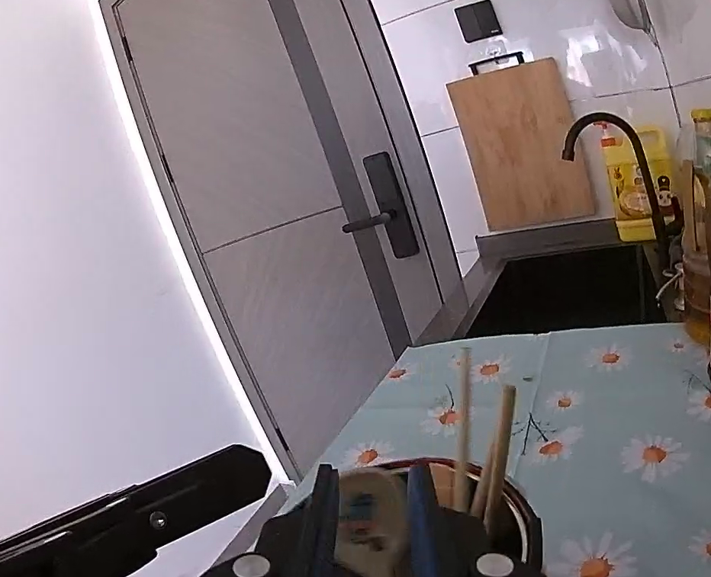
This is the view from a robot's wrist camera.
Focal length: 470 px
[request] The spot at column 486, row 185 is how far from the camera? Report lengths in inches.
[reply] 40.6 inches
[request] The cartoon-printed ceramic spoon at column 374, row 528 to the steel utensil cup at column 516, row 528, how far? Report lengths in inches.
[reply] 2.5 inches
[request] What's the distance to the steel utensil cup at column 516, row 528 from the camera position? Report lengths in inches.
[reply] 5.4 inches
